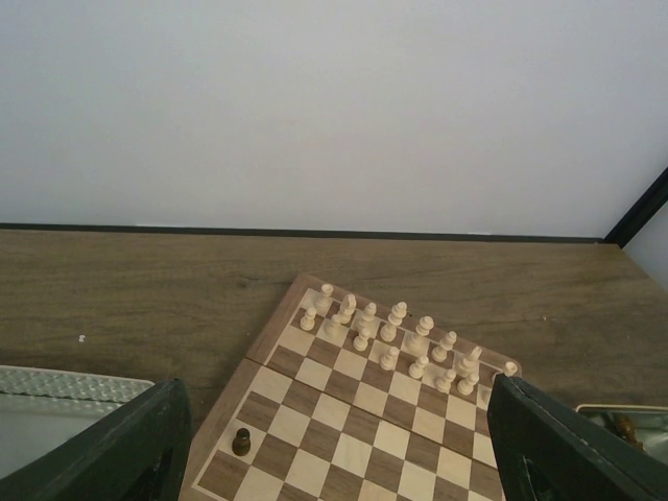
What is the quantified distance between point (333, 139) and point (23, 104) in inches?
13.76

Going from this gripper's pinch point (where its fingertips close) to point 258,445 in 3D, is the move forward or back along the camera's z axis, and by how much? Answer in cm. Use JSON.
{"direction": "forward", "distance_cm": 25.3}

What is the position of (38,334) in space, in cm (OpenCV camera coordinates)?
(-29.8, 8.0, 40.1)

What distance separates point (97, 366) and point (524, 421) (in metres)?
0.420

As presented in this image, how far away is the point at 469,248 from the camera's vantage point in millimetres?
678

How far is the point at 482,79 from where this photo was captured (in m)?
0.537

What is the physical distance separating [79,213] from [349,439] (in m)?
0.447

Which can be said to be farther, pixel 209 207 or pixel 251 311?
pixel 209 207

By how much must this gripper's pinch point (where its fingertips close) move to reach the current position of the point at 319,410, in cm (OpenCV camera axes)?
(-1.8, 11.2, 28.8)

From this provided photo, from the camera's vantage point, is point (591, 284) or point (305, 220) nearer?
point (305, 220)

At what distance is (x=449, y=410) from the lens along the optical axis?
1.361ft

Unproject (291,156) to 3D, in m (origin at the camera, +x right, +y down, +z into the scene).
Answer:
(-0.062, -0.132, 0.550)

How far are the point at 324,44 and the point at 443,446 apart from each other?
0.441 metres

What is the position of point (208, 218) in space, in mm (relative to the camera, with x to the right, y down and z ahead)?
(-187, -51, 588)

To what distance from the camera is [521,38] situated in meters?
0.509

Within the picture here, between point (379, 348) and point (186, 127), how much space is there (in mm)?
345

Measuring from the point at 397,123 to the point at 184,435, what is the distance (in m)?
0.524

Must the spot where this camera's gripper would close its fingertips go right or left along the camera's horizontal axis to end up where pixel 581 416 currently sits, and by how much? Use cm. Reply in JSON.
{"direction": "right", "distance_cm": 4.1}

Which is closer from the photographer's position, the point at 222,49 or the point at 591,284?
the point at 222,49

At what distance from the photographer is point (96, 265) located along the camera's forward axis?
47.9 centimetres

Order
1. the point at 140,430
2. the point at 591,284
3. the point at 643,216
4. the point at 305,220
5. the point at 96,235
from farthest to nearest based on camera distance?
the point at 643,216 → the point at 591,284 → the point at 305,220 → the point at 96,235 → the point at 140,430

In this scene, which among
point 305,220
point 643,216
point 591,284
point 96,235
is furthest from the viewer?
point 643,216

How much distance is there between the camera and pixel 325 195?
61.0 centimetres

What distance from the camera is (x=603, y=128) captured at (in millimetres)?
646

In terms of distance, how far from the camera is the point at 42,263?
464 millimetres

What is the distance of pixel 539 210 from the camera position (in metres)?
0.746

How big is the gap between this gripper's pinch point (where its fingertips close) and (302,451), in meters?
0.293
